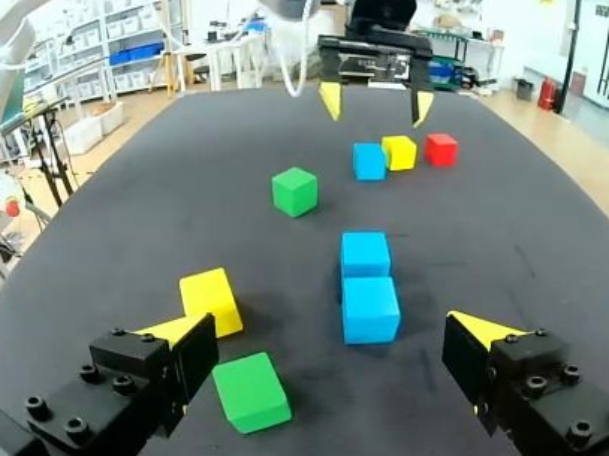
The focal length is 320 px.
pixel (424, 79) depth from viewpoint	30.9 centimetres.
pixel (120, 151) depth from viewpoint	42.1 centimetres.
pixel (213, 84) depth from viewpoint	272.7 centimetres.
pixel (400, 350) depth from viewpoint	17.7 centimetres.
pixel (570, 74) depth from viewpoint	275.2 centimetres.
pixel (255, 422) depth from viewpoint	13.2 centimetres.
